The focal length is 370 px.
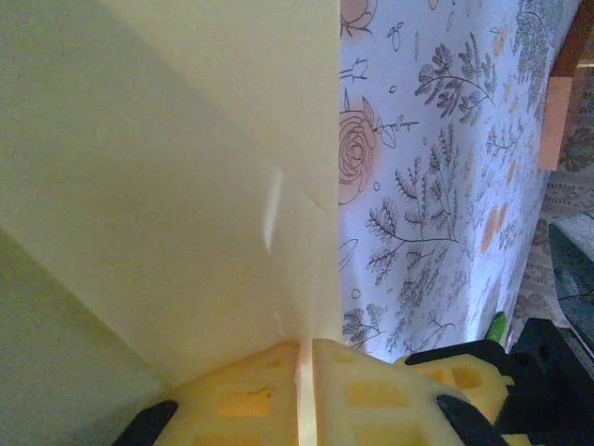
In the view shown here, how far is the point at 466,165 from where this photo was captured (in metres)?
0.19

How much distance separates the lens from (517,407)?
0.423 feet

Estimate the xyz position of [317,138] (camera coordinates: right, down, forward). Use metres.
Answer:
(0.005, -0.020, 0.088)

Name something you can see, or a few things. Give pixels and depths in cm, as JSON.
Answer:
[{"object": "flowery tablecloth", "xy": [438, 186], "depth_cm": 16.5}, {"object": "yellow paper", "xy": [184, 186], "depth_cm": 6.3}]

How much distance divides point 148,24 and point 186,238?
1.35 inches

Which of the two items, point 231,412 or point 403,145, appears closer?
point 231,412

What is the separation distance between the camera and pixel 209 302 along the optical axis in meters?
0.07

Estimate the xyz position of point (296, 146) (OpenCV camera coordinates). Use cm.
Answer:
(0.0, -1.7, 8.3)

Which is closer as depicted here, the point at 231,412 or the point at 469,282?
the point at 231,412

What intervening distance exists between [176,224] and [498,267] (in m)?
0.37

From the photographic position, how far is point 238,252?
77 mm

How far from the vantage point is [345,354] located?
8.1 cm

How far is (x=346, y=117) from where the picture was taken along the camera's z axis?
9.6 cm

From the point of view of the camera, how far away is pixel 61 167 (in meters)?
0.05

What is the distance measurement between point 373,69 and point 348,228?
0.149 ft

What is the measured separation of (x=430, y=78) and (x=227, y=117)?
94 mm

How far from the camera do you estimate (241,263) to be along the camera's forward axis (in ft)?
0.26

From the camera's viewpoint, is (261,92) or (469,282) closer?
(261,92)
